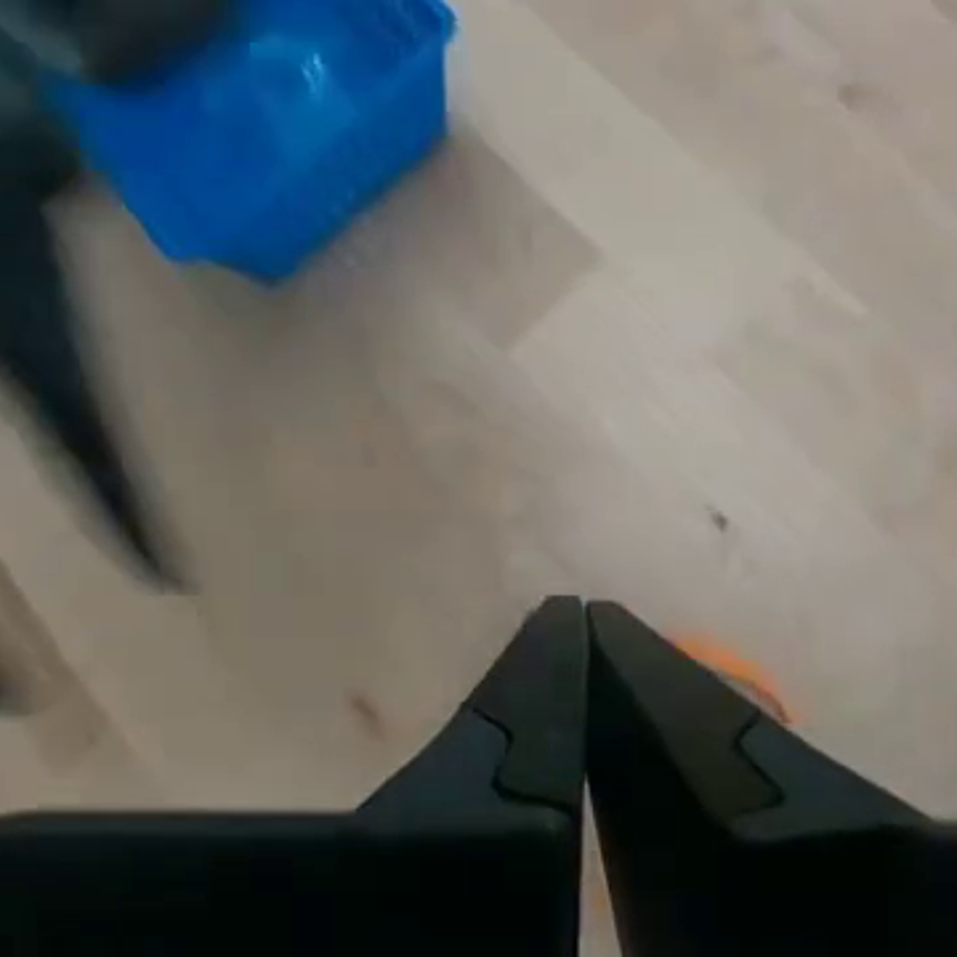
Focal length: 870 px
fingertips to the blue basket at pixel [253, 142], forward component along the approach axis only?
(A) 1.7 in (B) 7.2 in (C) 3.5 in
(B) 7.2 in
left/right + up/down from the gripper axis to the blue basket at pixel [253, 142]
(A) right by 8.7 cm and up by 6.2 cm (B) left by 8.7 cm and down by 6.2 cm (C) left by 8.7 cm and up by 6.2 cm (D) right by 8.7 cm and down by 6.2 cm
(C) left by 8.7 cm and up by 6.2 cm
